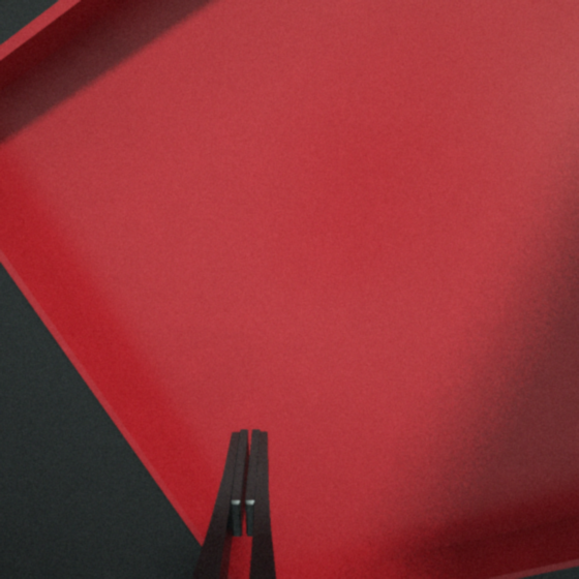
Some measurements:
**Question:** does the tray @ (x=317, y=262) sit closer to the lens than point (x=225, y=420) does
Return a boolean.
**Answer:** true

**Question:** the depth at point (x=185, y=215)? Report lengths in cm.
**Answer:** 20

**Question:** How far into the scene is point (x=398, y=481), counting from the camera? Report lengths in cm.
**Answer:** 23

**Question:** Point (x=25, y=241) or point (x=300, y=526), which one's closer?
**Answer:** point (x=25, y=241)

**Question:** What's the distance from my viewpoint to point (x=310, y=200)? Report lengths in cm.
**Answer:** 19

